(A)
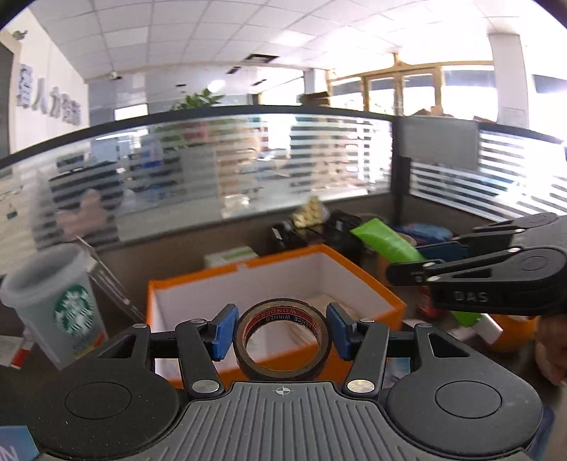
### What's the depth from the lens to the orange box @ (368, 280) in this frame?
34.6 cm

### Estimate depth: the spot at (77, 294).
26.3 cm

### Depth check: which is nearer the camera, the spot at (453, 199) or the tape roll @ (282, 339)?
the tape roll @ (282, 339)

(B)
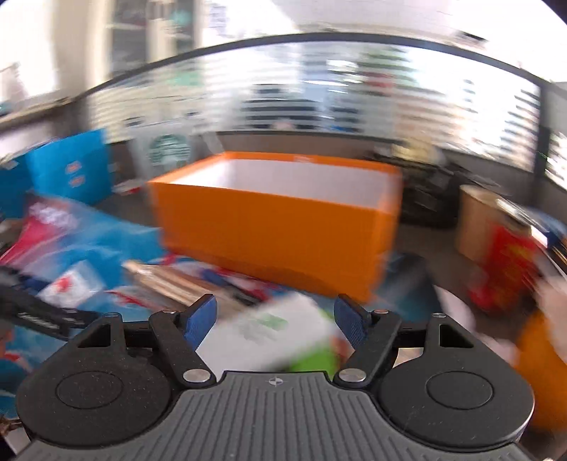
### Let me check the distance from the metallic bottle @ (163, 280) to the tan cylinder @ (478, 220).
40.2 cm

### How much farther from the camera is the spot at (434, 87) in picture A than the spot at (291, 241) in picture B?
288.4 cm

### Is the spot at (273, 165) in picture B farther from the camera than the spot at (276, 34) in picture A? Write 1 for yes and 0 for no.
0

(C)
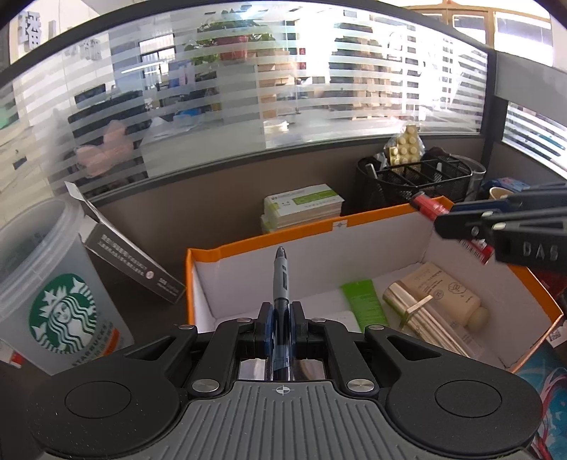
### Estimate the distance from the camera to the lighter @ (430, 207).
17.8 cm

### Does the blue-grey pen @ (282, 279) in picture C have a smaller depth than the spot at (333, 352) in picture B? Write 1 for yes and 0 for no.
1

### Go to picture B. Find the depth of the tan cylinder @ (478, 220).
29.0 cm

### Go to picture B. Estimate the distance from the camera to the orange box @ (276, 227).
25.7 cm

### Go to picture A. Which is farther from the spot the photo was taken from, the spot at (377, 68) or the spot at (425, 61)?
the spot at (377, 68)

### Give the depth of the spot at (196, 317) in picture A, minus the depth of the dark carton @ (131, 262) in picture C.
16.0 cm

